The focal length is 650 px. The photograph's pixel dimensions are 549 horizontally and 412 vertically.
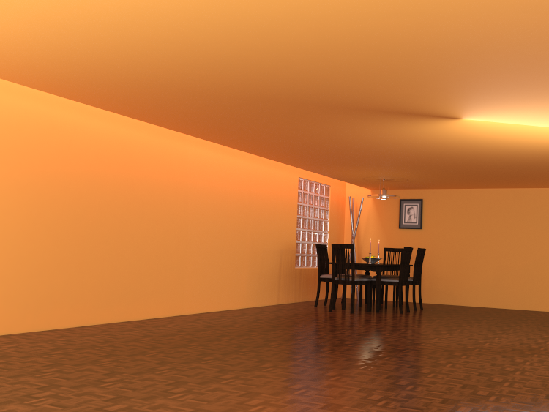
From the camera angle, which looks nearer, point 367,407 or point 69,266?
point 367,407

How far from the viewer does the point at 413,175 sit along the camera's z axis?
26.9 ft

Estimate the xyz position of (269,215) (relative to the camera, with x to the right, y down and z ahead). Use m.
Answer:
(-0.06, 0.12, 8.19)

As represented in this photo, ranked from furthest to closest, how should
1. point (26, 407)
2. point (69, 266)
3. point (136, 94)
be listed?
point (69, 266) → point (136, 94) → point (26, 407)

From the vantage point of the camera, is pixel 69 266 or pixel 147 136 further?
pixel 147 136

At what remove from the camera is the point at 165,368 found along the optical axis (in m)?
3.65

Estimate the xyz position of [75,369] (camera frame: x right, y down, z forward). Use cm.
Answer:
(-107, 88, 353)

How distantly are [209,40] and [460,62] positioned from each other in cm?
131

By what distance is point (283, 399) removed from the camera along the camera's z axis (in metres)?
2.96

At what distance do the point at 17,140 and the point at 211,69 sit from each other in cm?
191

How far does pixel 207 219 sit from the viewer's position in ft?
23.0

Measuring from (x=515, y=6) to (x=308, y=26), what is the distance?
91cm

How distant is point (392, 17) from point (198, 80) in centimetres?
157

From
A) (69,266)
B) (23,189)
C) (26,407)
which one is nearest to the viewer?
(26,407)

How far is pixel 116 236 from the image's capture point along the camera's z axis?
5804 mm

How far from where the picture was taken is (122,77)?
408 cm

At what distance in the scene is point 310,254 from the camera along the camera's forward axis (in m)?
9.23

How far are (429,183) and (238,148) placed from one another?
339 centimetres

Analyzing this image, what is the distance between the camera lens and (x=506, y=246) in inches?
357

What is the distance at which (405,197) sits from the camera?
9.85 meters

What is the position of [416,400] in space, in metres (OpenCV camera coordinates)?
(0.67, 0.92, 3.00)

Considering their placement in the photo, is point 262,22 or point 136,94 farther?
point 136,94

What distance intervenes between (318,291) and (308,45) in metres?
5.31
